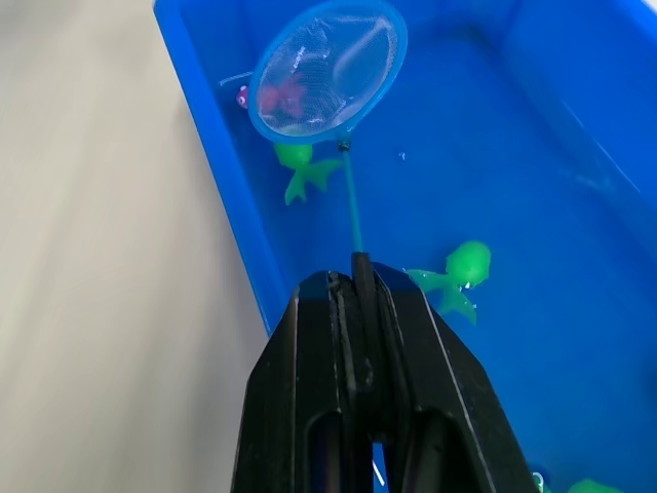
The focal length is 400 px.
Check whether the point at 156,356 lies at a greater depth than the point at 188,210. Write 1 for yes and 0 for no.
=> 0
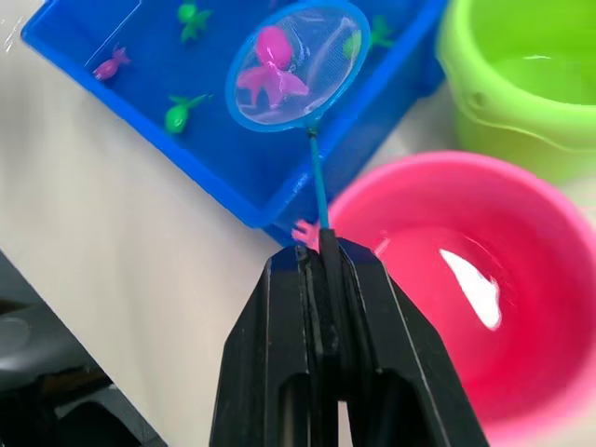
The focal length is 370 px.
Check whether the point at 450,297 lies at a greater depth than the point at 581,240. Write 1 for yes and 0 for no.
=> 1
